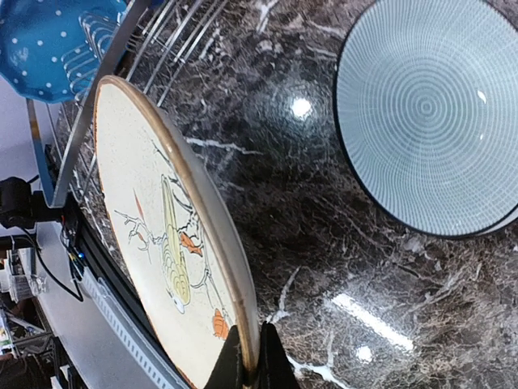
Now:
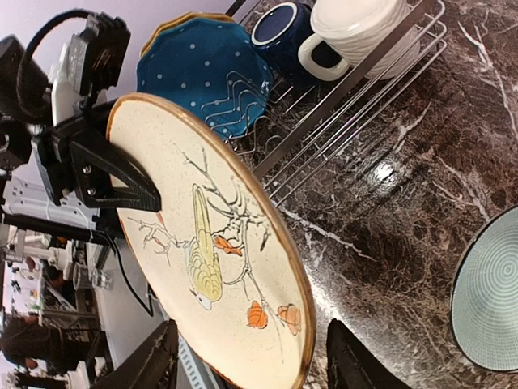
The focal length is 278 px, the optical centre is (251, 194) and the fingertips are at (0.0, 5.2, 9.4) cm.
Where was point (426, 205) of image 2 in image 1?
[307, 74]
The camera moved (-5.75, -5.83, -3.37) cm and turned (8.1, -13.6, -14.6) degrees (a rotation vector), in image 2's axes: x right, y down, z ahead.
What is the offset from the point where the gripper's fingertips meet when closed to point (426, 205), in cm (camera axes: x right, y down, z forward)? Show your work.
In image 1: (307, 74)
Lens distortion: too large to triangulate
Depth ≈ 23.0 cm
Right of the camera ≈ 16.8 cm
Down from the camera ≈ 1.0 cm
Offset = (right, down, depth) − fingertips = (16.8, 1.0, 23.0) − (0.0, 5.2, 9.4) = (16.8, -4.2, 13.6) cm
Would the fingertips close on that exact spot? no
